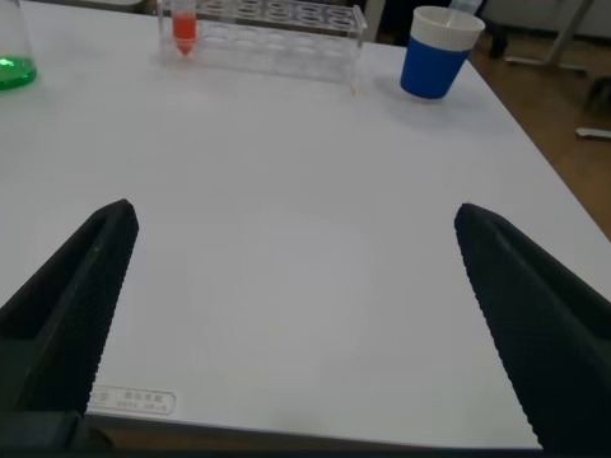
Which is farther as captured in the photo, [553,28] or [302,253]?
[553,28]

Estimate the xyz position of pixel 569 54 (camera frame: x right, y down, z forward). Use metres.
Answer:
(1.908, -1.271, 3.190)

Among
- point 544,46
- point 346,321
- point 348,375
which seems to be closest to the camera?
point 348,375

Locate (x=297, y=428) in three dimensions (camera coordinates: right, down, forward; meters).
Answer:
(-0.005, 0.104, 0.214)

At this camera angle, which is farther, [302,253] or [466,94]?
[466,94]

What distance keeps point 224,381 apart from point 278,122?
28.6 centimetres

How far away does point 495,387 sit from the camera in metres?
0.253

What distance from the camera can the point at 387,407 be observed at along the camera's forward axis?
232mm

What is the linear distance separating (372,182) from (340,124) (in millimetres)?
102

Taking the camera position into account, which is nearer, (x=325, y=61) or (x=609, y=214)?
(x=325, y=61)

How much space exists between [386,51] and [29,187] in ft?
1.705

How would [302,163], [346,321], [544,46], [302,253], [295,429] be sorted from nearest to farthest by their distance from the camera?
[295,429] < [346,321] < [302,253] < [302,163] < [544,46]

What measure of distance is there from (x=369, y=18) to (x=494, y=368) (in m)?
1.758

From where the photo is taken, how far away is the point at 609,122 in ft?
7.830

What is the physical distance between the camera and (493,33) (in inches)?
111.58

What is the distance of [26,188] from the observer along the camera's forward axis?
30.4 centimetres

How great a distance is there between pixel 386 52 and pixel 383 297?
18.07 inches

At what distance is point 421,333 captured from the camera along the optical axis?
27.2 cm

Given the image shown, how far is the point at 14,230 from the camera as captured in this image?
27.2 cm

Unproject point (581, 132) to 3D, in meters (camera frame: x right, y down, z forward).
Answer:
(1.365, -0.478, 2.188)

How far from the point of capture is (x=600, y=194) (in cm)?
183.8

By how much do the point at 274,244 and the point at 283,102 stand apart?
0.223m

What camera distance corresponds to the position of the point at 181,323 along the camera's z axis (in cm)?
24.5
